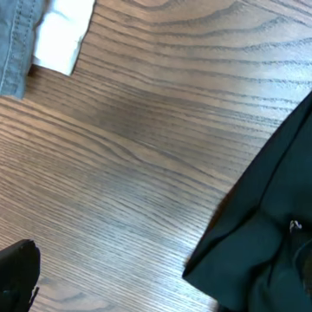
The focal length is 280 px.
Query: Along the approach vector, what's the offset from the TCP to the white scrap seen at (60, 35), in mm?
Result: ~147 mm
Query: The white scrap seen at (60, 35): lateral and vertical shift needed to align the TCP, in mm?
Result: left: 81 mm; up: 62 mm
